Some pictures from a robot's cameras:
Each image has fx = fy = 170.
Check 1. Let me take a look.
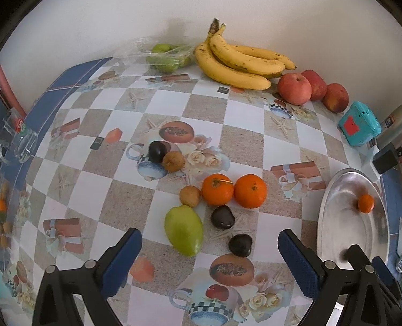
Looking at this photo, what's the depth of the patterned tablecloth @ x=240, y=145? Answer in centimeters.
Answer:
23.3cm from the camera.
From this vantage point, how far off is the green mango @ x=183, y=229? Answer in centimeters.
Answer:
14.5cm or so.
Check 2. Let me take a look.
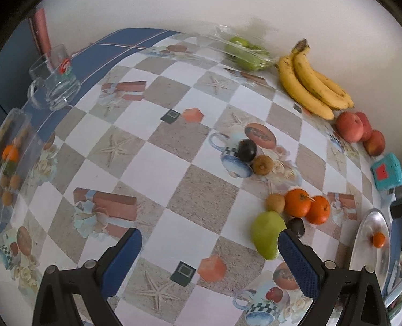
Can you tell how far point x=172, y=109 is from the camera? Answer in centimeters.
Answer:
I'd say 23.3cm.
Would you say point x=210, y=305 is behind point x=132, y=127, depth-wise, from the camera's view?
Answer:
No.
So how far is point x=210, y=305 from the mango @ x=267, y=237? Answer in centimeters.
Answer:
Roughly 9.9cm.
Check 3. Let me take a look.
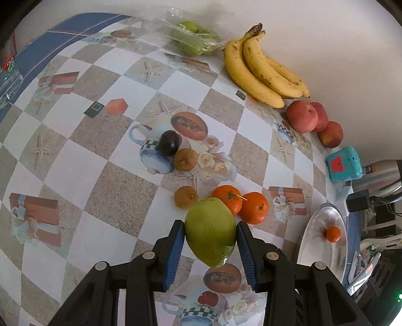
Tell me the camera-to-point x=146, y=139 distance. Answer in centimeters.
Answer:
Roughly 19.0cm.
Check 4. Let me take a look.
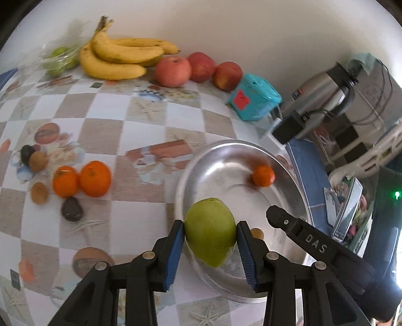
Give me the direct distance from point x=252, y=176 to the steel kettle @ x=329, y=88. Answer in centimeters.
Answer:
Approximately 33.9cm.
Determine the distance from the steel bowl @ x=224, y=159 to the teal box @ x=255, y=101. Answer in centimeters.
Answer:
It's about 15.0cm.
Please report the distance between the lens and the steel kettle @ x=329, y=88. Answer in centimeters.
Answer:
The steel kettle @ x=329, y=88 sits about 30.4cm away.
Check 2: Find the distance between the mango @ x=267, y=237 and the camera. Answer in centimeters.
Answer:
Roughly 14.0cm from the viewpoint.
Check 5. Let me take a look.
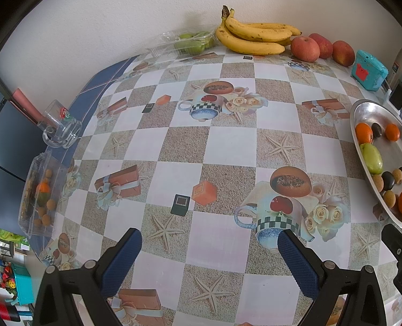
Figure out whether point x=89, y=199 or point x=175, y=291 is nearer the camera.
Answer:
Pretty sure it's point x=175, y=291.
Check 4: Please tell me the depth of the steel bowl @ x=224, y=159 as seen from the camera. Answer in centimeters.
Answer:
About 24.7cm from the camera.
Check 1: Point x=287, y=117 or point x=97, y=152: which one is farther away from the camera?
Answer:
Point x=287, y=117 sits farther back.
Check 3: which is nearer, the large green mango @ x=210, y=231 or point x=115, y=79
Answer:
That would be the large green mango @ x=210, y=231.
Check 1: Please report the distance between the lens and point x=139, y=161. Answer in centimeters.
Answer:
The depth is 21.7cm.
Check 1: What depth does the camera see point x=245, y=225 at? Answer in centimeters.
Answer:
Depth: 18.1cm.
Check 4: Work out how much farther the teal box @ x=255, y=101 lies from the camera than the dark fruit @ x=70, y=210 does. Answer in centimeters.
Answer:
It's 17.4cm deeper.
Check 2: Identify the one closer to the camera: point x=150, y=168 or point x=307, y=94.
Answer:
Point x=150, y=168 is nearer.
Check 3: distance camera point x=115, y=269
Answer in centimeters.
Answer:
6.4cm from the camera.
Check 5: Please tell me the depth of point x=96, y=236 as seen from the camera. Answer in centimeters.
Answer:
Maybe 19.6cm.
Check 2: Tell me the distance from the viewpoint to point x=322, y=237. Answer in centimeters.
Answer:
The depth is 17.4cm.
